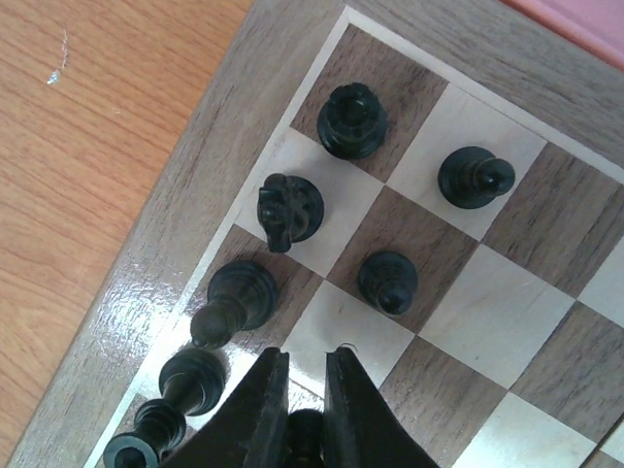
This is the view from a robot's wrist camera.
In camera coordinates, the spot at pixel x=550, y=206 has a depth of 4.1 in.
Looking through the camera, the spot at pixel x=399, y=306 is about 3.5 in away.
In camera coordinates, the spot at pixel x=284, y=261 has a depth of 4.4 in.
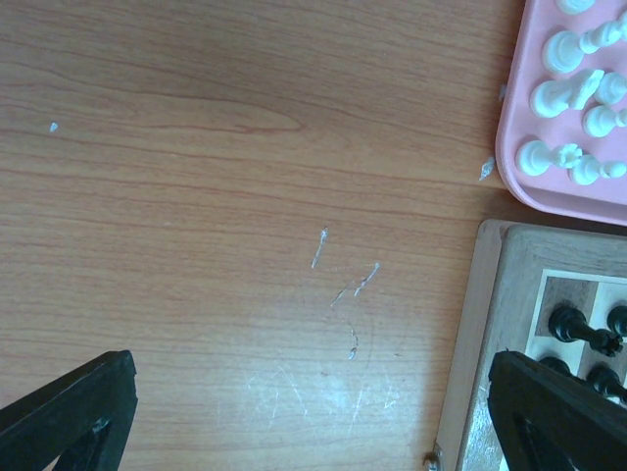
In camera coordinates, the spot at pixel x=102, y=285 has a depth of 6.9 in.
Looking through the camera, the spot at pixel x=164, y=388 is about 7.4 in away.
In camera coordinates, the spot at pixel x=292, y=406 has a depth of 7.9 in.
